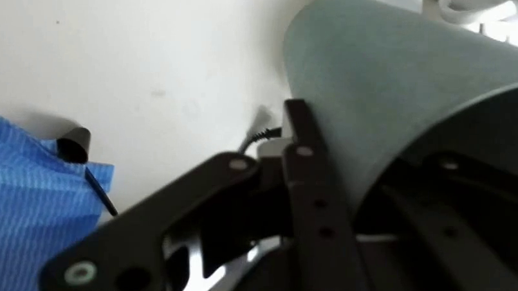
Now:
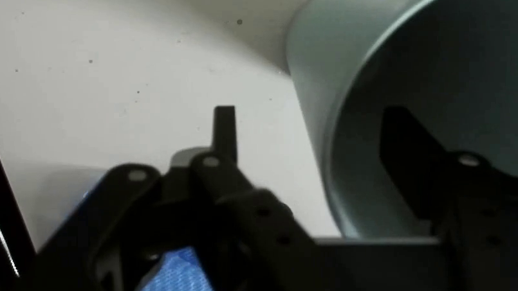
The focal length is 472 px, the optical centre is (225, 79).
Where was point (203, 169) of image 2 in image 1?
on the gripper
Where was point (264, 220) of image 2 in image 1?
on the gripper
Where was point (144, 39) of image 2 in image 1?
[1, 28]
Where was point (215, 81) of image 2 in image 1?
[44, 53]
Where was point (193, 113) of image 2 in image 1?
[30, 72]
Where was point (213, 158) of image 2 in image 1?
on the gripper
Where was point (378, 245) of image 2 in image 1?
on the gripper
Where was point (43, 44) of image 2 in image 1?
out of view
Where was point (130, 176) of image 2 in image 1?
on the gripper
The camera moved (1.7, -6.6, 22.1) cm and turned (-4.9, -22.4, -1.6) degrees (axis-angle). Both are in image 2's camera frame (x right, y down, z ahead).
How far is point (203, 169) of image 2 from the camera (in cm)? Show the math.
Match in image 1: it moves with the camera, so can't triangulate
Depth ≈ 11.9 cm
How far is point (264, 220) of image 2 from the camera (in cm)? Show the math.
Match in image 1: it moves with the camera, so can't triangulate
Depth ≈ 9.2 cm
